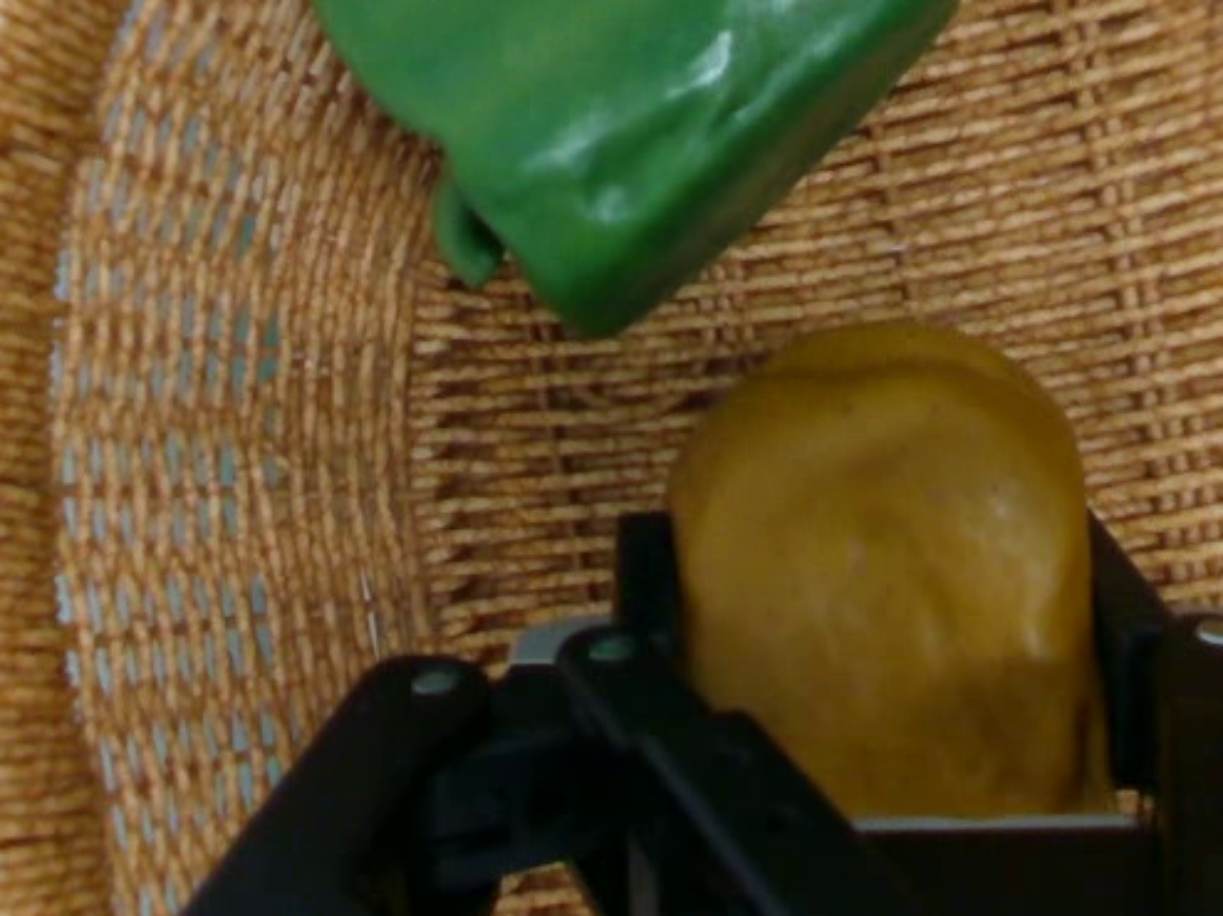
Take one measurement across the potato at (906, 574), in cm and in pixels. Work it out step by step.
Actual span ≈ 4.5 cm
Edges: (680, 595), (1090, 557)
Span in pixels = √((1090 - 680)² + (595 - 557)²) = 412 px
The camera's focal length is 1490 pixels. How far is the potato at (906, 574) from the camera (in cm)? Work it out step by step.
Depth = focal length · actual span / span in pixels = 1490 · 4.5 / 412 = 16.3 cm
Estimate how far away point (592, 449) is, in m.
0.242
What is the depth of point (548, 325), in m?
0.245
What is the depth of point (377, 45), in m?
0.185
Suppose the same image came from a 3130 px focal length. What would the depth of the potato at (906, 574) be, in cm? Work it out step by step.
Depth = focal length · actual span / span in pixels = 3130 · 4.5 / 412 = 34.2 cm
